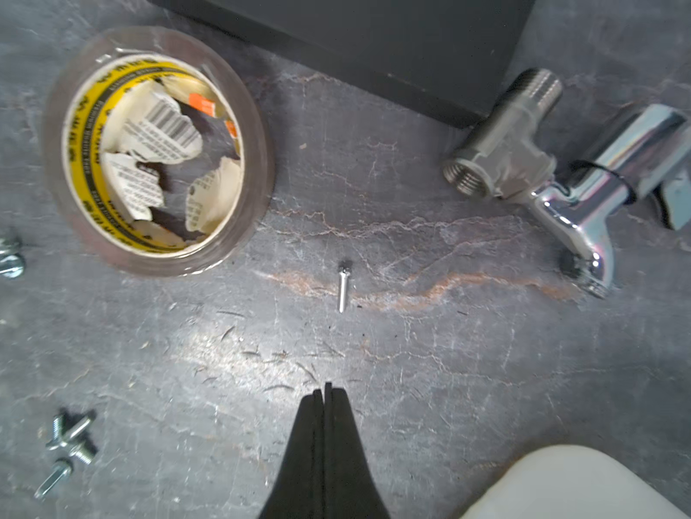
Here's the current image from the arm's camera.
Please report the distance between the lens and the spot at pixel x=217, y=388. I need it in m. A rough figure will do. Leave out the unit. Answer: 0.16
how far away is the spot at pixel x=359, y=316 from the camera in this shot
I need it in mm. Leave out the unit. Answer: 161
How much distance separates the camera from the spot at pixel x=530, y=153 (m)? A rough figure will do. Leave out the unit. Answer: 0.13
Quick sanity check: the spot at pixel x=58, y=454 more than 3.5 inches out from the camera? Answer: Yes.
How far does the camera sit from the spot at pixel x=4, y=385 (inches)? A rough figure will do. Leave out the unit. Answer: 6
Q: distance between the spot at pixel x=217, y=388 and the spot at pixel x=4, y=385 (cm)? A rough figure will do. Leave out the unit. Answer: 12
